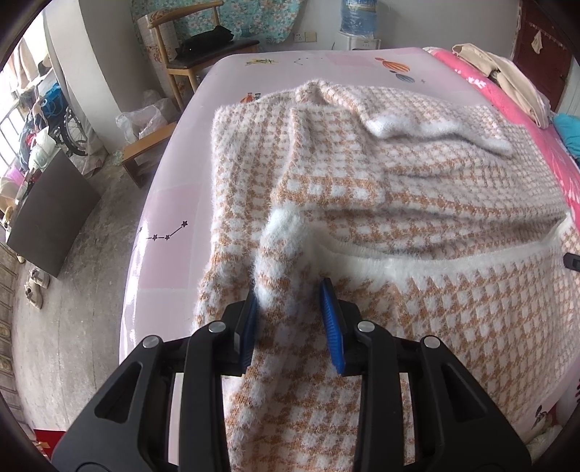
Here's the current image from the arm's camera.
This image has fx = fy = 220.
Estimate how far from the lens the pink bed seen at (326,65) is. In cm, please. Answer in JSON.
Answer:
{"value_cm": 34.9}
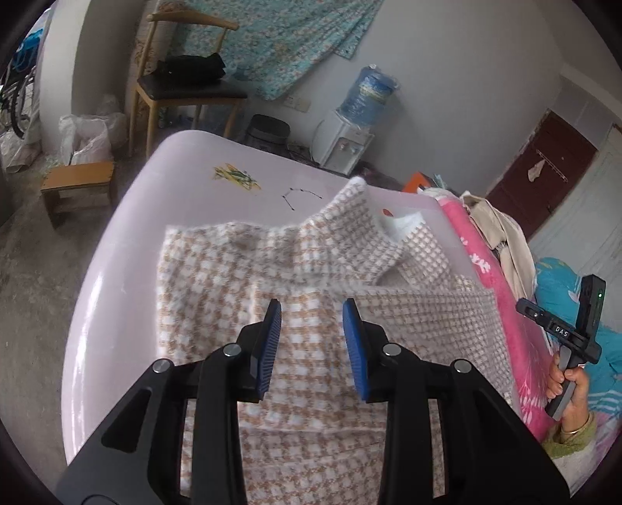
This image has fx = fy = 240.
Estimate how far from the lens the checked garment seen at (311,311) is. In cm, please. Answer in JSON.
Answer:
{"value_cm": 18.8}
